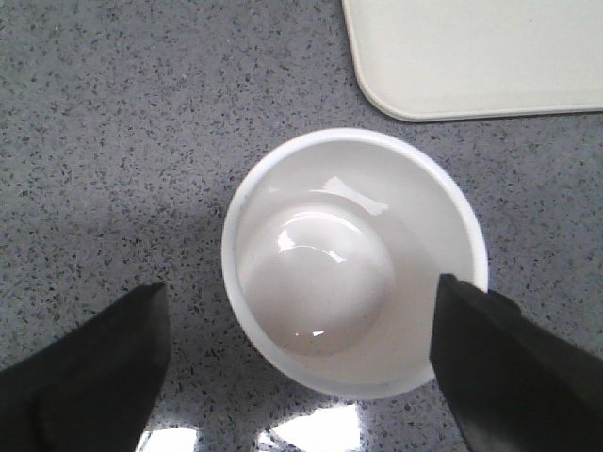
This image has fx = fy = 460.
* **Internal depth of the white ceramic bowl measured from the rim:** 0.085 meters
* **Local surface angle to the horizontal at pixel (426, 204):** 80°
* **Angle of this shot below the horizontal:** 74°
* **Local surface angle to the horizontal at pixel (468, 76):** 0°
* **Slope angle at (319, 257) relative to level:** 3°
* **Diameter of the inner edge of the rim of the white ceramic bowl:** 0.086 meters
